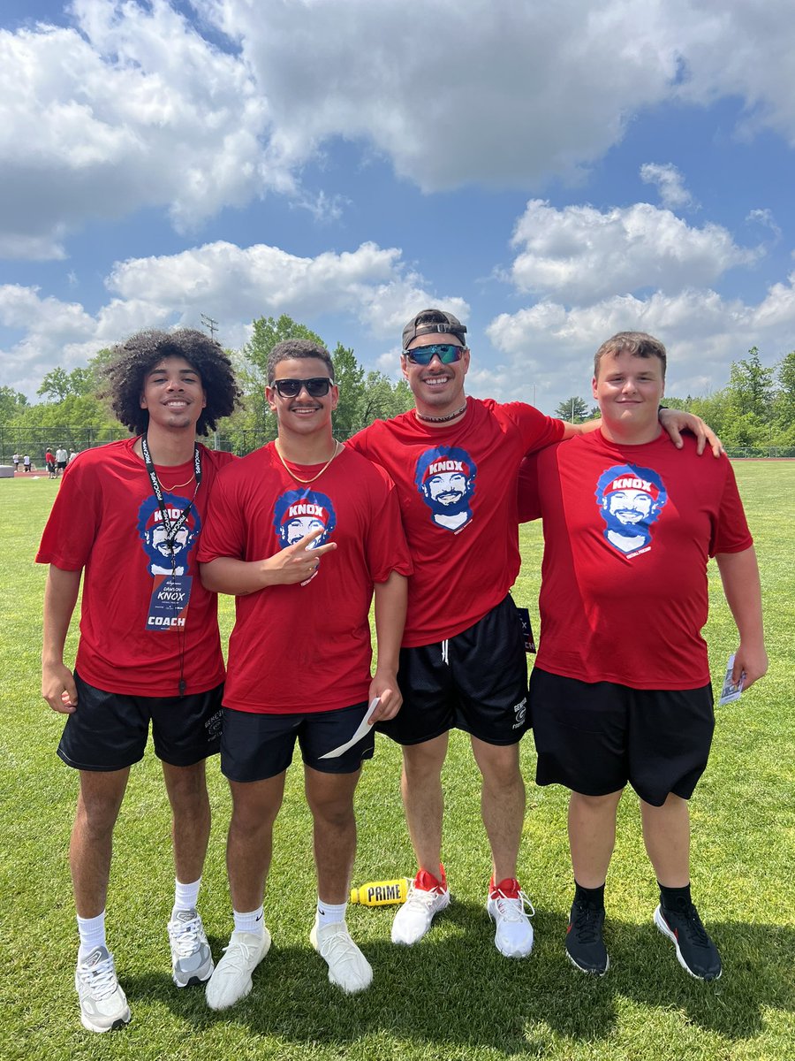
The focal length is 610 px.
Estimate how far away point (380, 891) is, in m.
2.934
